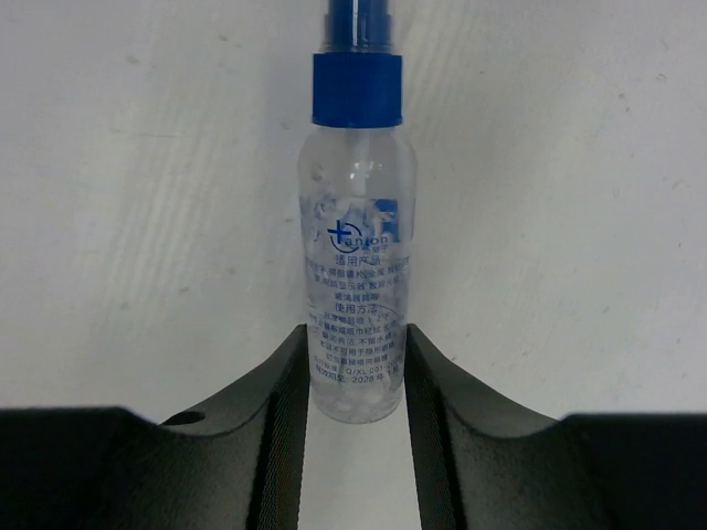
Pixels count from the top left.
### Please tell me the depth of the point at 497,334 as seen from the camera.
19.9 cm

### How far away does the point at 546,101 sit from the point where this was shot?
17.5 cm

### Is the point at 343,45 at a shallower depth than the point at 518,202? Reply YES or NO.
YES

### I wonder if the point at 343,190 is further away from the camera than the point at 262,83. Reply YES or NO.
NO

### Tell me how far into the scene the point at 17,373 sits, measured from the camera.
17.3 cm

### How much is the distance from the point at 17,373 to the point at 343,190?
16.5 cm

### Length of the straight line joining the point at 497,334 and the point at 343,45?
14.7 cm

